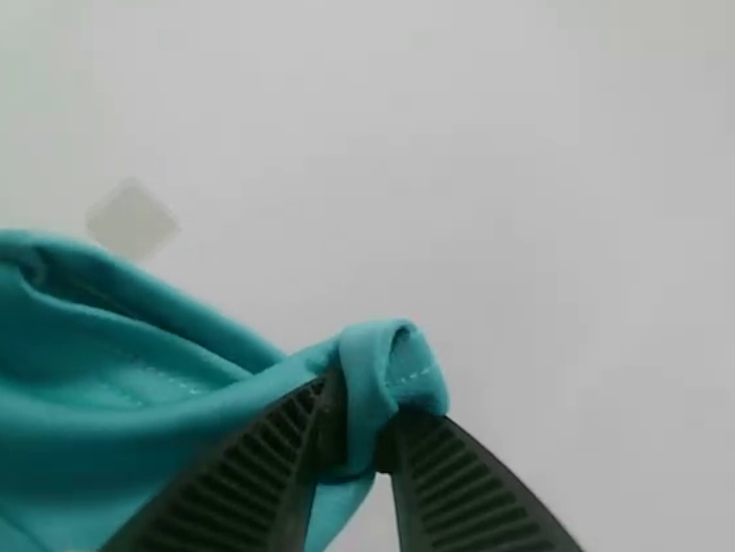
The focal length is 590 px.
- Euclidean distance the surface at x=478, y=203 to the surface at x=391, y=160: 2.8 inches
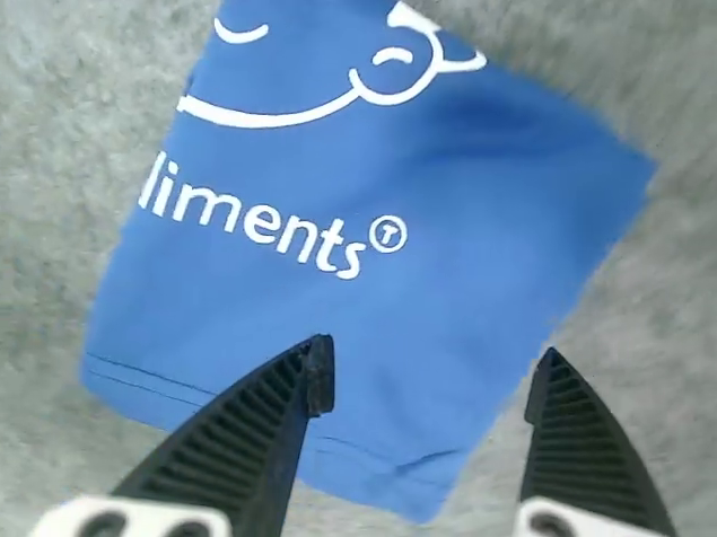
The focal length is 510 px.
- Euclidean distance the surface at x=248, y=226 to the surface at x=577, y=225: 4.7 inches
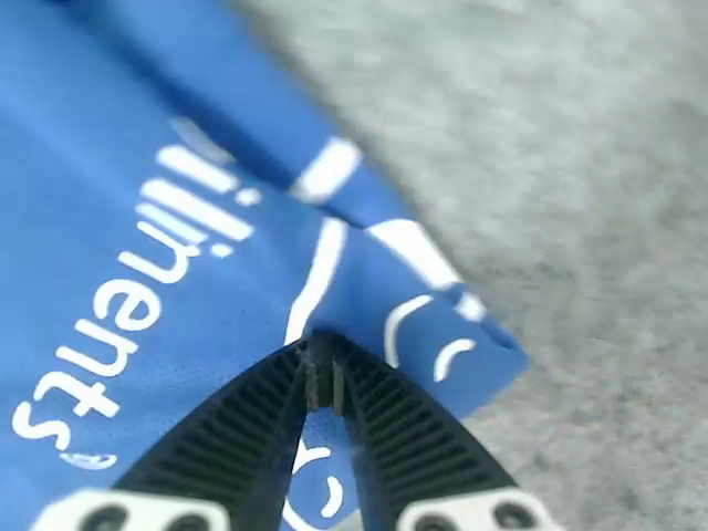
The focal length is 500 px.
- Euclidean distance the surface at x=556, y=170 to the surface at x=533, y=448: 3.2 inches
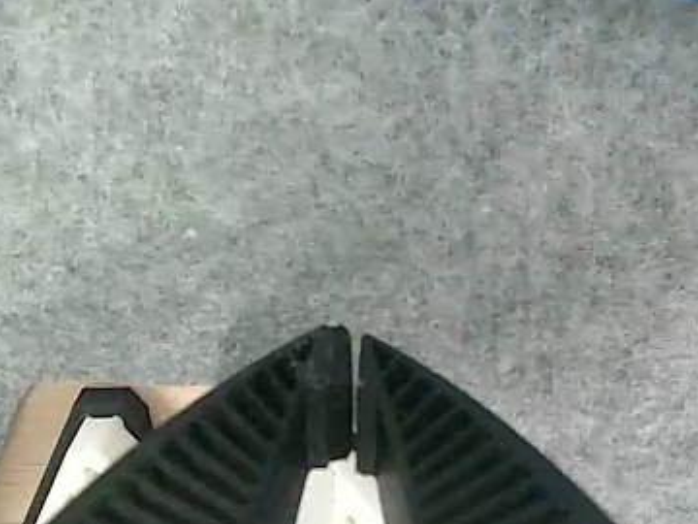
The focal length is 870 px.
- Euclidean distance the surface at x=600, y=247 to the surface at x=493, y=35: 2.3 inches
